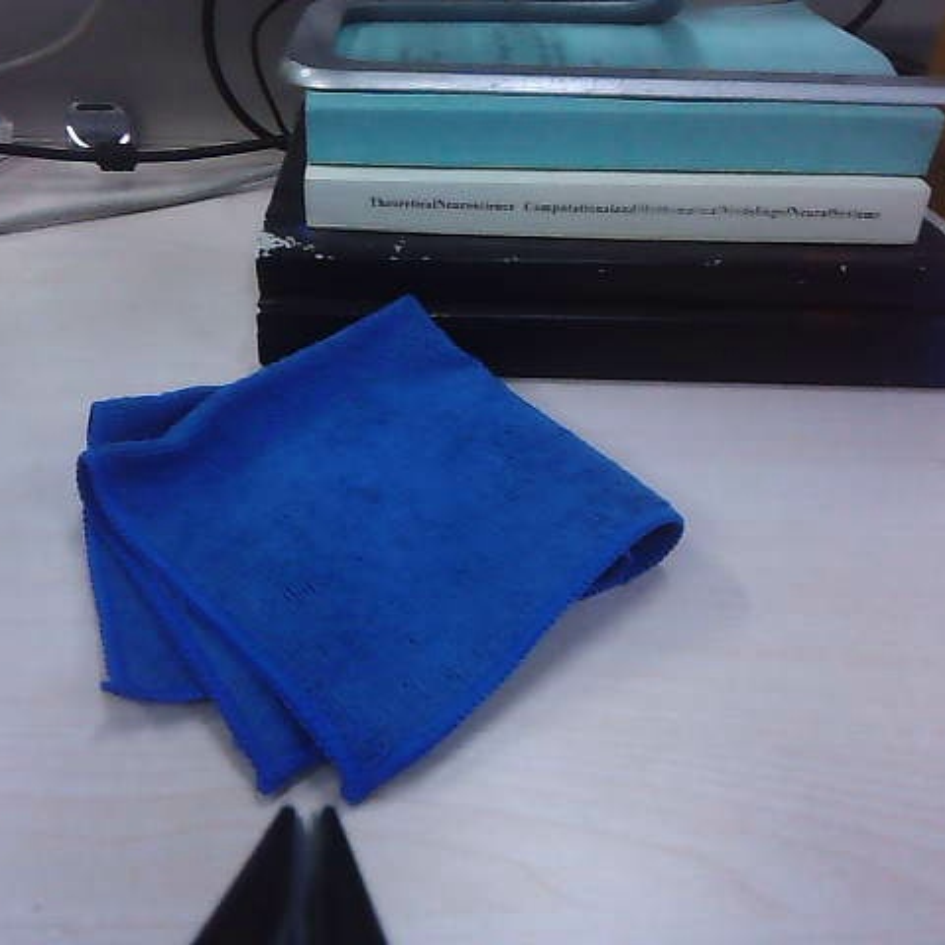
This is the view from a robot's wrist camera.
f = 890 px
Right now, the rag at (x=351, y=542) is 18.1 centimetres from the gripper tips.
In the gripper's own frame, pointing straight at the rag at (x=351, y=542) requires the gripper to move down.
